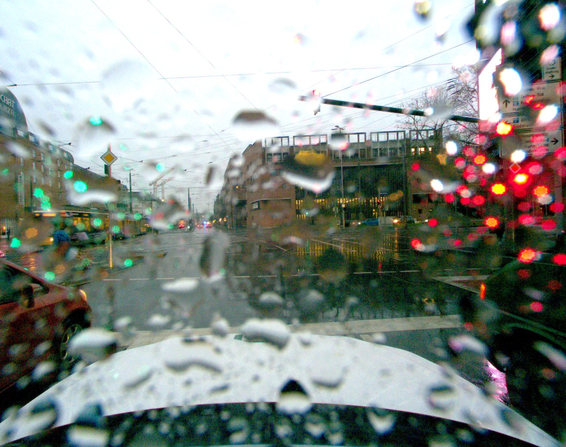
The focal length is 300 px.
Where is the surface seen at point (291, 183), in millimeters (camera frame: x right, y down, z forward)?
(1457, -8864, 67130)

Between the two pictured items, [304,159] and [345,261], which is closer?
[345,261]

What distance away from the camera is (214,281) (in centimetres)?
754

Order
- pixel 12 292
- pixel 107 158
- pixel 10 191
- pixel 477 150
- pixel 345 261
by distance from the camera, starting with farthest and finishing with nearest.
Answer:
pixel 10 191 > pixel 345 261 > pixel 477 150 > pixel 107 158 > pixel 12 292

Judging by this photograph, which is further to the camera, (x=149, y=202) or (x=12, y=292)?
(x=149, y=202)

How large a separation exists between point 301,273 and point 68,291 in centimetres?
649

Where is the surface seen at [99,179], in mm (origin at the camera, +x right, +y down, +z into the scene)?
(-6570, -1549, 10166)

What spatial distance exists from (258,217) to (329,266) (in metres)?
30.2

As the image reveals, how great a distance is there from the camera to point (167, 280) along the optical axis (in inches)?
289

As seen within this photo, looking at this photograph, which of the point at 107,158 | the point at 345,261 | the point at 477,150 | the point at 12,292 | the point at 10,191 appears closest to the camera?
the point at 12,292

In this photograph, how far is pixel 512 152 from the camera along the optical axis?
43.6 feet

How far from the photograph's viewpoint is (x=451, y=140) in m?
14.3

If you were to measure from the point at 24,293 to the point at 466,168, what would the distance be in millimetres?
15966

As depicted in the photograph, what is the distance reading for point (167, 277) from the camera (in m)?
7.97

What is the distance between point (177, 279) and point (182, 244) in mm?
50838

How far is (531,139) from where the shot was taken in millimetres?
13187

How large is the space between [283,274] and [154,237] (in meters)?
9.36

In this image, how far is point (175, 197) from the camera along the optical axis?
11.4 m

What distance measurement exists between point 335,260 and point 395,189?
30.5 metres

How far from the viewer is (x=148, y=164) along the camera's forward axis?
35.7 feet

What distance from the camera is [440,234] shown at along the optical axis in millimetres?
14774

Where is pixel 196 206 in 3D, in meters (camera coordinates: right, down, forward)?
(-16.78, -3.20, 56.66)

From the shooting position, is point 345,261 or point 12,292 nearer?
point 12,292
